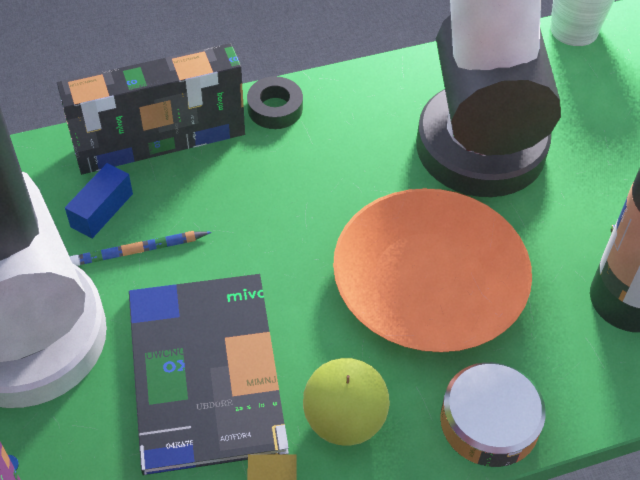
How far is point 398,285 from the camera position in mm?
962

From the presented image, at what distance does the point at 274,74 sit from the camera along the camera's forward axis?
242.2 centimetres

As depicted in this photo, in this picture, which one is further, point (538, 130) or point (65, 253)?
point (538, 130)

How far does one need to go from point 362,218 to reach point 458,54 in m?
0.178

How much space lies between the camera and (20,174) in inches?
29.64

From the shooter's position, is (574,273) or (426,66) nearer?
(574,273)

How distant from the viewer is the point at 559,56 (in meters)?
1.155

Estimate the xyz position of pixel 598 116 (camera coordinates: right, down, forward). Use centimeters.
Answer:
(29.9, -13.3, 110.2)

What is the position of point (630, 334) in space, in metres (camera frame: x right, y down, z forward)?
(0.285, 0.087, 0.940)

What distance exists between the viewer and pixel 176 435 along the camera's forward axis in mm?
860

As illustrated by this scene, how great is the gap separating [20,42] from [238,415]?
1835 mm

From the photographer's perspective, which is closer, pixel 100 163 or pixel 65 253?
pixel 65 253

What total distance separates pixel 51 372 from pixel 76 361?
0.89 inches

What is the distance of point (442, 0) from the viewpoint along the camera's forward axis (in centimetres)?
258.9

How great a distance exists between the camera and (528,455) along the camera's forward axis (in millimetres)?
867

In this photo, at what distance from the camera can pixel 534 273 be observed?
979 millimetres

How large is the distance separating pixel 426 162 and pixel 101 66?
5.106ft
